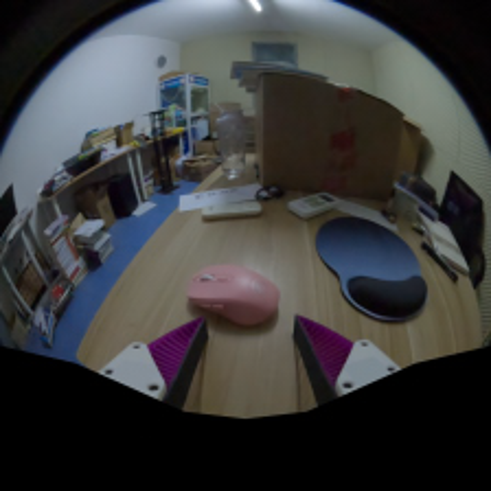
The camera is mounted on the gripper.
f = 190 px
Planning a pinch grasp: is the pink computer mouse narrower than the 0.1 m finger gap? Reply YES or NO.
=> YES.
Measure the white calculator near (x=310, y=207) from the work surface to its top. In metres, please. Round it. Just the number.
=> 0.02
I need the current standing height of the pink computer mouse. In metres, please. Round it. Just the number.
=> 0.04
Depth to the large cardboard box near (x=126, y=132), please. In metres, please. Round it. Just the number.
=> 1.71
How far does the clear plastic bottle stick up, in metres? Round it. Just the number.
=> 0.20
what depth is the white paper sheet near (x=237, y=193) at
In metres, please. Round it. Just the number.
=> 0.47
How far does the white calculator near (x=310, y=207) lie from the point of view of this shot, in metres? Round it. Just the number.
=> 0.38
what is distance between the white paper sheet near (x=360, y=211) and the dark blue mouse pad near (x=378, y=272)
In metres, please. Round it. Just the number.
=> 0.22
